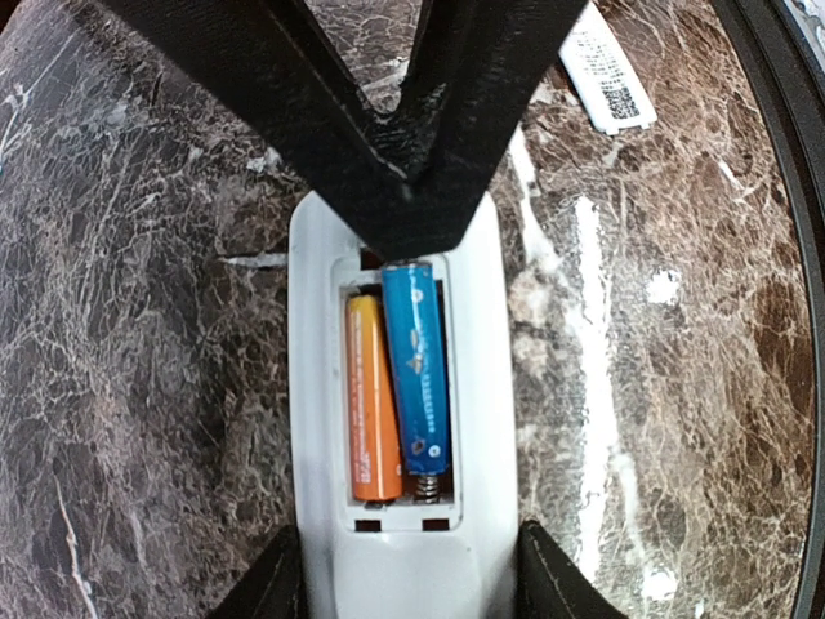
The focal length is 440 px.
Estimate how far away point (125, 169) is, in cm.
13.0
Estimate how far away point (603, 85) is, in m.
0.117
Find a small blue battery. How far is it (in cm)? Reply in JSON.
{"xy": [410, 293], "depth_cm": 8.6}
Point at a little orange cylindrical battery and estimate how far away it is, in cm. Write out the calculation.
Location: (374, 424)
Opposite edges: (365, 295), (378, 501)
Size in pixels = √((378 - 365)² + (501 - 295)²) = 206 px
Actual size ≈ 4.2 cm
Depth = focal length · actual size / size in pixels = 440 · 4.2 / 206 = 9.0 cm
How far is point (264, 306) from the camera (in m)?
0.114
